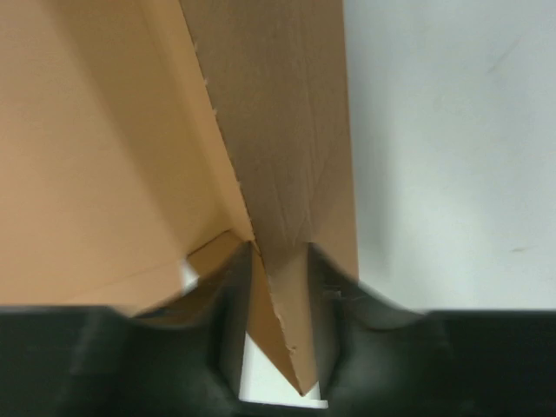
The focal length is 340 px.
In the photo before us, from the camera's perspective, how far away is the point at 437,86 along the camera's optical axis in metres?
0.259

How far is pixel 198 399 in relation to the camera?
63 mm

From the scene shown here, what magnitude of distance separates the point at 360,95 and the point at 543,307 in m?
0.225

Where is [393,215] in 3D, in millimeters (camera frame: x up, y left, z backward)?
(-5, -102, -300)

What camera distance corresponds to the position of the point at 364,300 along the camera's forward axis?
0.276ft

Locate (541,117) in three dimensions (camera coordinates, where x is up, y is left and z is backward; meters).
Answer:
(0.065, -0.185, -0.235)

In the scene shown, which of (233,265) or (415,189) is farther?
(415,189)

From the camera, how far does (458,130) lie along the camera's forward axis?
261 mm

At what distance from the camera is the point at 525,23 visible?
0.227m

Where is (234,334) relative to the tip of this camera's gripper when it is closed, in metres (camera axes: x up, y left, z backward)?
(-0.016, 0.010, 0.060)

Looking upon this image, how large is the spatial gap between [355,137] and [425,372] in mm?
281

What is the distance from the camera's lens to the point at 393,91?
274mm

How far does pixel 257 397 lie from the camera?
1.481 feet

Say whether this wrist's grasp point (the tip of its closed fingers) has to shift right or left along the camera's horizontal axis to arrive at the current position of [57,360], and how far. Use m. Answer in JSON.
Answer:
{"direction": "left", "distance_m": 0.020}

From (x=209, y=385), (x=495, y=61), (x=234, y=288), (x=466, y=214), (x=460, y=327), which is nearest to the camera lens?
(x=460, y=327)

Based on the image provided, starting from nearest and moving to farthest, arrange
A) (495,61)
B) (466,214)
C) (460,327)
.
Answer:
(460,327) → (495,61) → (466,214)

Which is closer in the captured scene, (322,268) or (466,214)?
(322,268)

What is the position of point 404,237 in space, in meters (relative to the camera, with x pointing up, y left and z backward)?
(-0.024, -0.112, -0.301)

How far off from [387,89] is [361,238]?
0.434ft

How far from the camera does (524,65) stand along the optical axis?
233 mm

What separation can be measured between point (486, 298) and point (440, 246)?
0.189 feet

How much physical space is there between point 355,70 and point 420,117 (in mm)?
66

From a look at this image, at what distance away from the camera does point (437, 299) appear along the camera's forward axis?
0.303 m

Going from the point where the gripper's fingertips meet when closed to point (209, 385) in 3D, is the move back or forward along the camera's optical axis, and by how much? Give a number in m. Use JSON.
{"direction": "back", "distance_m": 0.084}

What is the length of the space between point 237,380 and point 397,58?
0.263 metres

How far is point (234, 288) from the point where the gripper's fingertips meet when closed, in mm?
54
